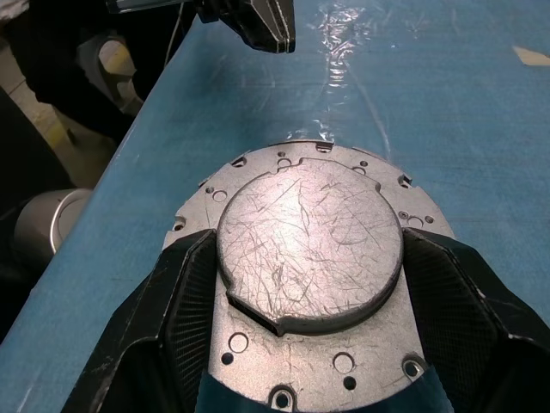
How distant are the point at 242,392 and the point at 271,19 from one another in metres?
0.120

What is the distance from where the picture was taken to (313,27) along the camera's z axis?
12.08 inches

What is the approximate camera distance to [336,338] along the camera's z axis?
0.083 m

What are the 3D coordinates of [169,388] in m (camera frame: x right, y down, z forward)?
(-0.019, 0.035, 0.064)

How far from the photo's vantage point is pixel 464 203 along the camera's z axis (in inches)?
6.83

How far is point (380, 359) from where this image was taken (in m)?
0.081

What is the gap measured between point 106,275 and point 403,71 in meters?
0.241

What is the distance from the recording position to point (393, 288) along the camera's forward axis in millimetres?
90

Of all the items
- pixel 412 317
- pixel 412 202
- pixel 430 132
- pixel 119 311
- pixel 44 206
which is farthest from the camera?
pixel 44 206

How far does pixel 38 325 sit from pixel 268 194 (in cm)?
12.9

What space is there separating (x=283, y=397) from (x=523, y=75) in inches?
10.83

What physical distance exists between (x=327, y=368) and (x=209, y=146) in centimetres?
16.6

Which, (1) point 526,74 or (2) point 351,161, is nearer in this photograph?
(2) point 351,161

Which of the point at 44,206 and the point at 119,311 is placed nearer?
the point at 119,311

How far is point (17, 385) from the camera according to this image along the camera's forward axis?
138 mm

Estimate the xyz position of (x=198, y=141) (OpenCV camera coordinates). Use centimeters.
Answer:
(-4.8, -4.2, 22.2)

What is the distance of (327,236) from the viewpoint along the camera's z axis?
96 mm

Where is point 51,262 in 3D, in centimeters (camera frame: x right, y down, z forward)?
(-11.4, 2.9, 17.4)

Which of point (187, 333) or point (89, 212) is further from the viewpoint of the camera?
point (89, 212)

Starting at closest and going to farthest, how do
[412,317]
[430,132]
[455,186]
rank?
[412,317] < [455,186] < [430,132]

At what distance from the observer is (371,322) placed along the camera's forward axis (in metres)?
0.086

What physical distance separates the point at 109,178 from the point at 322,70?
17.3 cm

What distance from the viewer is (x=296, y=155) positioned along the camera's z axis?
5.00 inches
